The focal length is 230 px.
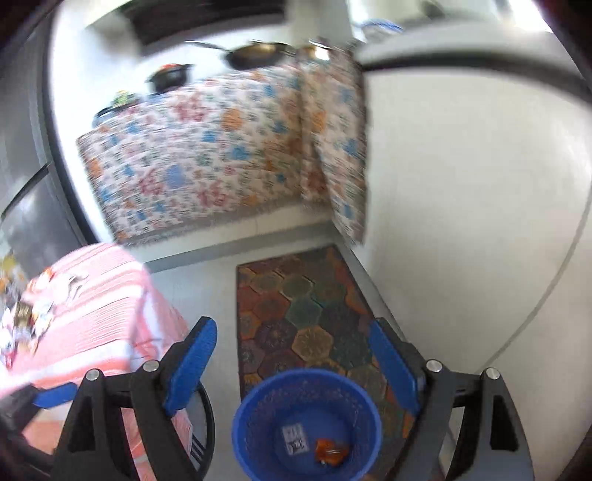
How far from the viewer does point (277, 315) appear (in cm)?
71.8

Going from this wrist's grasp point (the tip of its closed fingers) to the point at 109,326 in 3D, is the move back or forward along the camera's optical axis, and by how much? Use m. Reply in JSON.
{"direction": "forward", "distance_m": 0.075}

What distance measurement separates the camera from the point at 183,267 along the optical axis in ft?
3.149

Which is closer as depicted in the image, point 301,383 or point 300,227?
point 301,383

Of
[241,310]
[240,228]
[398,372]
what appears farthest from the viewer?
[240,228]

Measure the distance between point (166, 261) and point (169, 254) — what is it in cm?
4.8

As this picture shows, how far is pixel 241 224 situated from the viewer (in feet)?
2.917

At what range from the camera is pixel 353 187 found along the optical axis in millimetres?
564

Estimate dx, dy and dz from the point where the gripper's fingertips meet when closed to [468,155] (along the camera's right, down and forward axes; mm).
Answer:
(237, -169, 86)

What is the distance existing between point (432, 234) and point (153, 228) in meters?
0.942

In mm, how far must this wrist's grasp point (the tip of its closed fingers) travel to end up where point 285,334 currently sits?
572

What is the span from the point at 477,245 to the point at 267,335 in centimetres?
60.1

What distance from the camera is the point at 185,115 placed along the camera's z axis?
0.587 m

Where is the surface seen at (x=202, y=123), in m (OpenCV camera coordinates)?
(-0.298, -0.434, 0.619)

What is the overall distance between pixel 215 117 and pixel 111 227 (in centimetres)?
64.2

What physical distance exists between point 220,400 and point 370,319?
1.663ft

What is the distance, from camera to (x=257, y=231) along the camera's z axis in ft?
3.038

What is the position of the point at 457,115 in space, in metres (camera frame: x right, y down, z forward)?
(0.228, -0.191, 0.206)

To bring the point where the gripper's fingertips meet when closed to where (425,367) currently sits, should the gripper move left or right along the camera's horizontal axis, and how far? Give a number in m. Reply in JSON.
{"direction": "right", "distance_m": 0.047}

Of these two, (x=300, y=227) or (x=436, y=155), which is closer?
(x=436, y=155)

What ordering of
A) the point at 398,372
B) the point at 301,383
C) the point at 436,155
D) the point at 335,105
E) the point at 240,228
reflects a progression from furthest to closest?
1. the point at 240,228
2. the point at 335,105
3. the point at 301,383
4. the point at 436,155
5. the point at 398,372

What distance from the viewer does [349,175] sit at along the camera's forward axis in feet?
1.839

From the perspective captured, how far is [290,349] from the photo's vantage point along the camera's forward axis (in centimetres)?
61.8

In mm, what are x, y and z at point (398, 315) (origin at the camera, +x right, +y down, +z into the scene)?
(269, 154, 512)

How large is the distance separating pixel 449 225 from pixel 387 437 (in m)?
0.493

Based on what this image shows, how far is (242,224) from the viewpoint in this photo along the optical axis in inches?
35.03
